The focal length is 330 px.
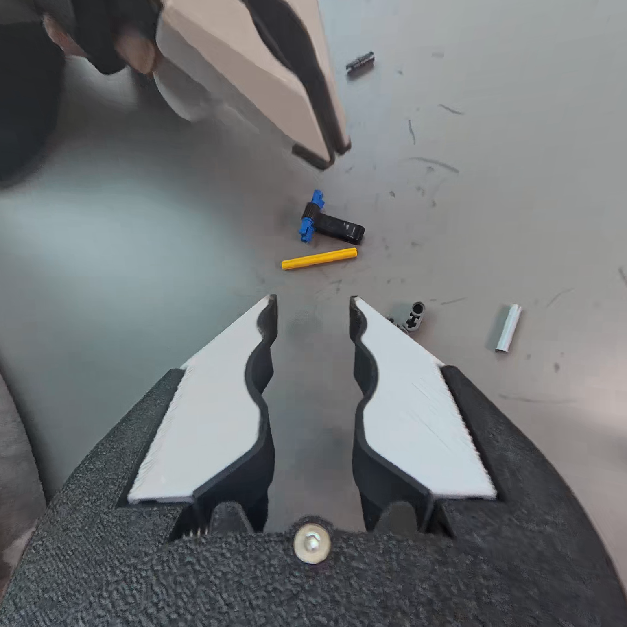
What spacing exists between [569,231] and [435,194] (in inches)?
2.69

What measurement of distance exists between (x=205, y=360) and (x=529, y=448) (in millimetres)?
85

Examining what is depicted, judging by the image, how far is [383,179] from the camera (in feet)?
0.595

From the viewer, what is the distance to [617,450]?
14.4cm

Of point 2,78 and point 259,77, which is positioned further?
point 2,78

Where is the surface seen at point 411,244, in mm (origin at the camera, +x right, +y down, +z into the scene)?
(51, -35, 173)

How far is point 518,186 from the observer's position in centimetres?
17.3

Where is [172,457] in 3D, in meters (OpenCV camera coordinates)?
(-0.030, 0.031, 0.067)

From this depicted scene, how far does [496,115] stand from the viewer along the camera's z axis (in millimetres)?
182

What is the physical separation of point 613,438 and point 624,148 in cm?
14.5

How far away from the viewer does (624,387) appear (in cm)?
14.9

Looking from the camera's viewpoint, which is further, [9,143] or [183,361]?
[9,143]

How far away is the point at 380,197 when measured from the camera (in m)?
0.180

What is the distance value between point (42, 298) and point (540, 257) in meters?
0.268

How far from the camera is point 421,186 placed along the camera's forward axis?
17.9cm

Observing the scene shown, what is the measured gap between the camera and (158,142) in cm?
19.9

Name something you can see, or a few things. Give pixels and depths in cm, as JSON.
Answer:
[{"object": "grey table", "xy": [517, 154], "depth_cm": 17.7}, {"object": "yellow axle", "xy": [318, 258], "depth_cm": 17.1}]

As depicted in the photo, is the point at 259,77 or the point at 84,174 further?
the point at 84,174
